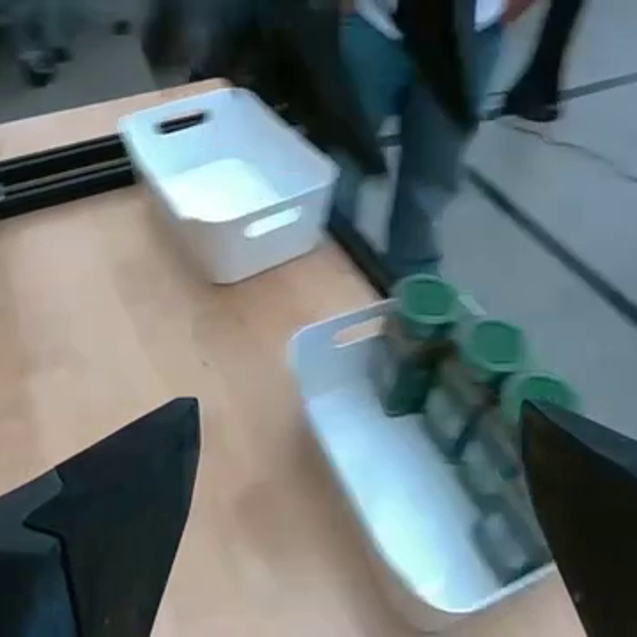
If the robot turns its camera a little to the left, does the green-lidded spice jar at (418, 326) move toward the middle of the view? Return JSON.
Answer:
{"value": "no"}
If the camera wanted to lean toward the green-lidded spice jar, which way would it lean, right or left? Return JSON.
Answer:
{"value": "right"}
